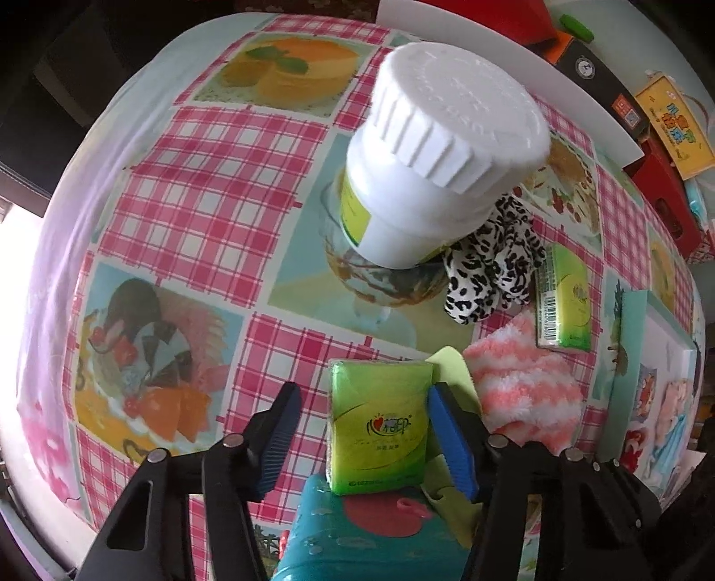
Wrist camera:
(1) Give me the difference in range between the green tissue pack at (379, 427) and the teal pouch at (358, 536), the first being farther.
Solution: 36 mm
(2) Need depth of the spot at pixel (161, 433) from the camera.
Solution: 116 mm
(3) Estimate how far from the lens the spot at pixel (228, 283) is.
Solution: 133 mm
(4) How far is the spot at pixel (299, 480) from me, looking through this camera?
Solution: 132 mm
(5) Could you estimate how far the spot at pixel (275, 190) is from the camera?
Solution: 139 mm
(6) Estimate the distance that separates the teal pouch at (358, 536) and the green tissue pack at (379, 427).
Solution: 49 mm
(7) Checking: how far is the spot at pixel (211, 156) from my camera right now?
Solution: 132 mm
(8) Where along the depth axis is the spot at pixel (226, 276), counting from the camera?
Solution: 132 mm
